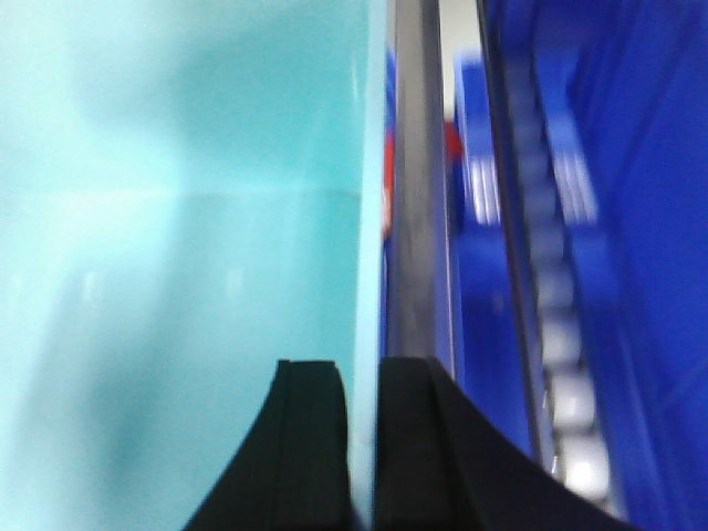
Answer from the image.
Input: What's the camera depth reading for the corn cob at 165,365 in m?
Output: not visible
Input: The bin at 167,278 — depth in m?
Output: 0.230 m
